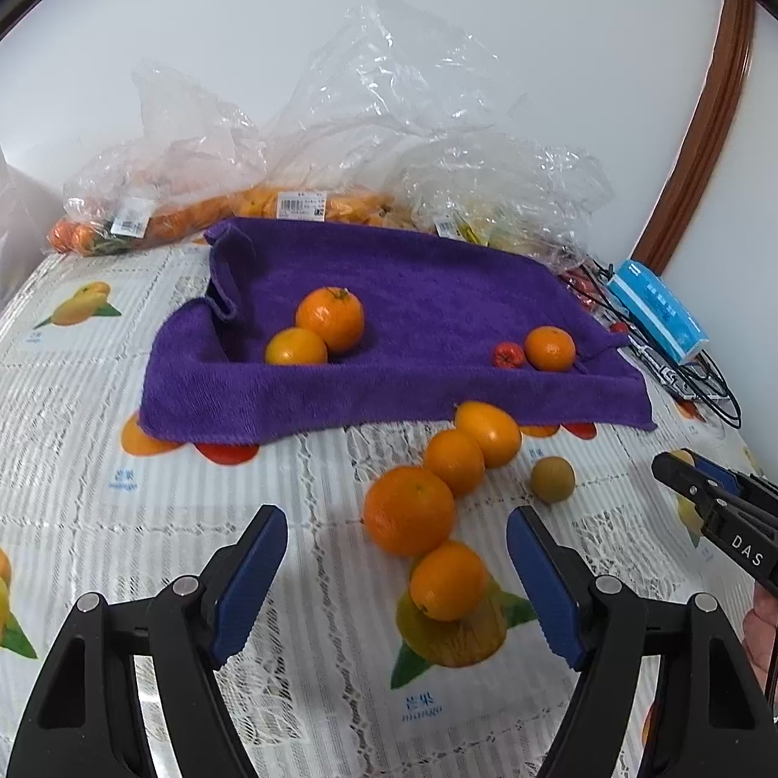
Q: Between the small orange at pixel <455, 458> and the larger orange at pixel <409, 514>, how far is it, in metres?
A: It's about 0.042 metres.
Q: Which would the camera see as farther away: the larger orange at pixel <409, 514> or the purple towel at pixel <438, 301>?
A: Farther: the purple towel
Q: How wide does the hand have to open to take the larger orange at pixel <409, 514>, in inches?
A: Looks like 1.6 inches.
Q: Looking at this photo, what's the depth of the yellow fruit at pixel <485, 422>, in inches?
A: Around 7.8 inches.
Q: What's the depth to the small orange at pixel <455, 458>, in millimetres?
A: The depth is 177 millimetres.
